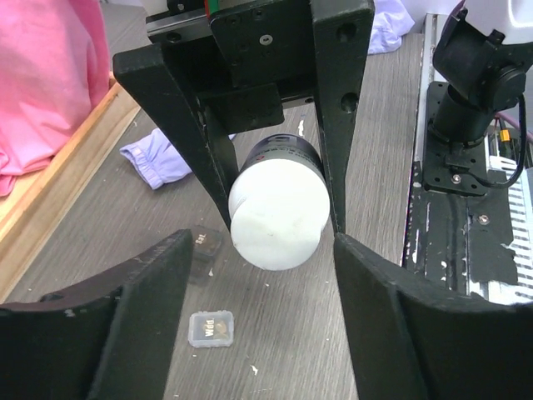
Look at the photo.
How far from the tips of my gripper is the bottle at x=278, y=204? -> approx. 2.2 cm
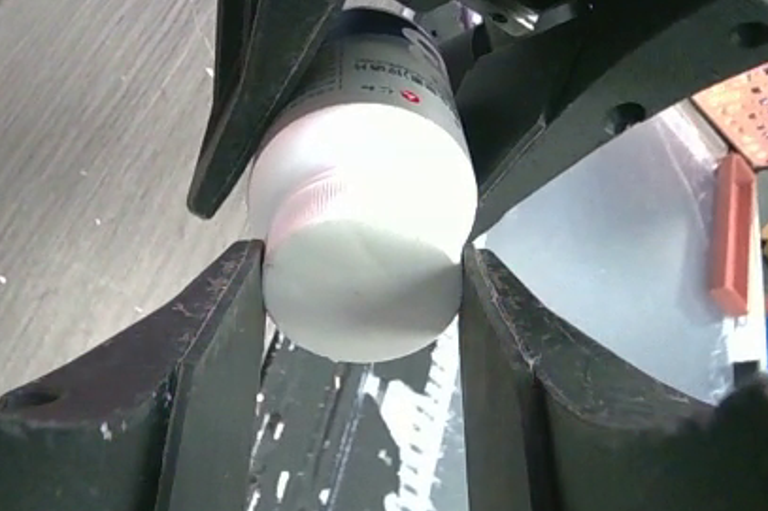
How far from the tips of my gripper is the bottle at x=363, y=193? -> approx. 2.1 cm
